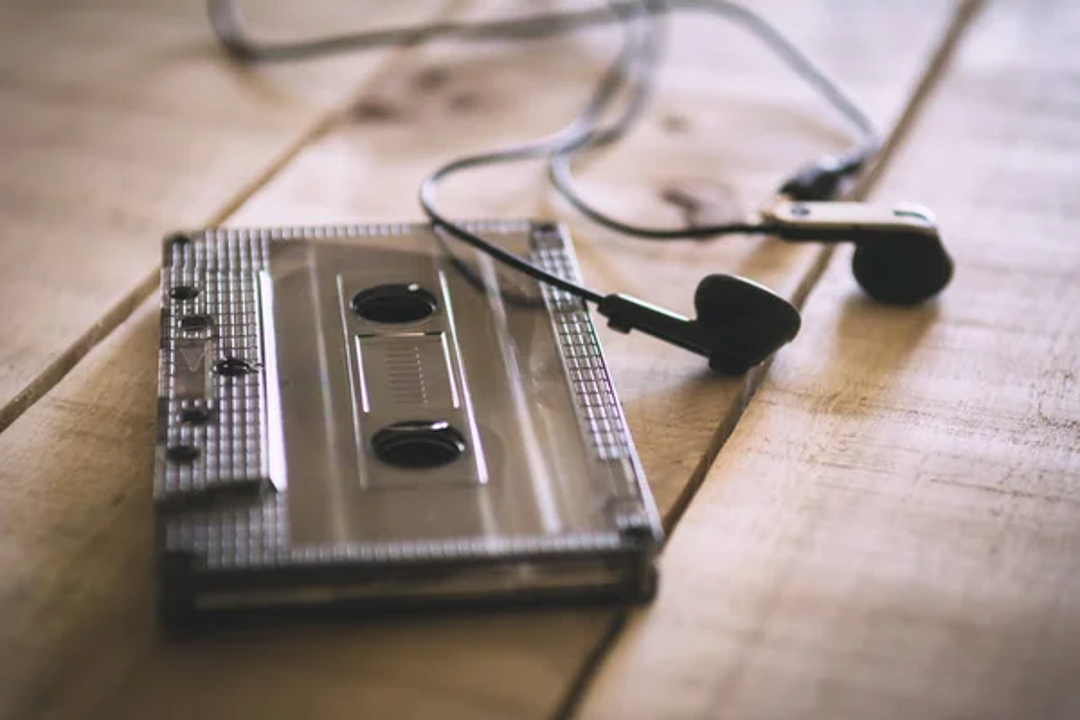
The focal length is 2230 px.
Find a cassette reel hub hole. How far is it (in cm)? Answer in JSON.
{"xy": [418, 445], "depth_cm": 29.6}
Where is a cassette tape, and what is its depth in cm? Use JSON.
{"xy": [387, 427], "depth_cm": 29.5}
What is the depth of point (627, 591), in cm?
27.6
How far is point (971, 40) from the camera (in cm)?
44.6
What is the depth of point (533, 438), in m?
0.292
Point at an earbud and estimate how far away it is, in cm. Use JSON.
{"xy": [717, 323], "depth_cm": 31.8}
